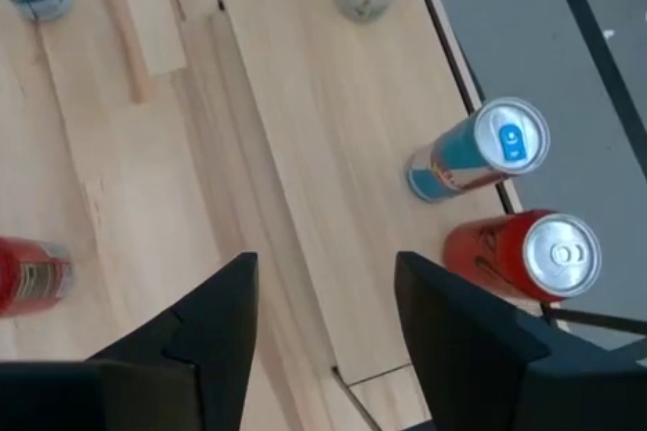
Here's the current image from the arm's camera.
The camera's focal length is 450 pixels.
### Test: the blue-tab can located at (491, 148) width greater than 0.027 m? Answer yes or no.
yes

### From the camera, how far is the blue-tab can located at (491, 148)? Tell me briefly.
Roughly 0.294 m.

